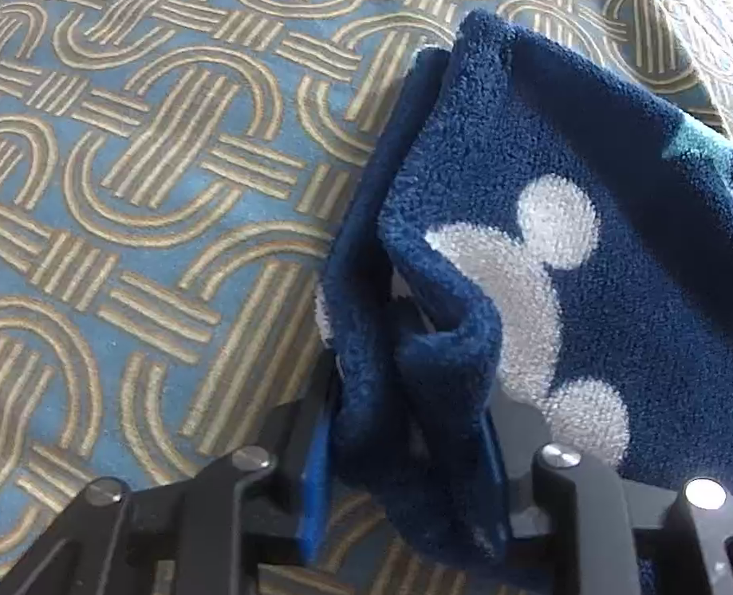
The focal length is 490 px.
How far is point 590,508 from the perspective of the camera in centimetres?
6.6

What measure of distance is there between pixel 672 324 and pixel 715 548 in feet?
0.273

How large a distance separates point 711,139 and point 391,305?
5.08 inches

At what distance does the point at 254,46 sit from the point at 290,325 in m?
0.108

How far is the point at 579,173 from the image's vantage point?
0.137 m

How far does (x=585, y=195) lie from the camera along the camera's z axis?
0.442 feet

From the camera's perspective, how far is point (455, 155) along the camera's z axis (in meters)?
0.129

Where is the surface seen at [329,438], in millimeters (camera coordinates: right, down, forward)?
(-7, 27, 94)

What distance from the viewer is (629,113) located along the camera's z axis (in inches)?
5.35

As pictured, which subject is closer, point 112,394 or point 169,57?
point 112,394

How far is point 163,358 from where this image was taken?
125 mm

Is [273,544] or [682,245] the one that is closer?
[273,544]

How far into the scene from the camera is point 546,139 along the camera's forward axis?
0.455ft

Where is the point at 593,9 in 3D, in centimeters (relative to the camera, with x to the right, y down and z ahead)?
(12.1, -15.4, 21.2)

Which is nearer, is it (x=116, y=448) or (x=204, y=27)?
(x=116, y=448)

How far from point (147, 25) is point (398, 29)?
0.104 metres

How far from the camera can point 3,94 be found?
145mm
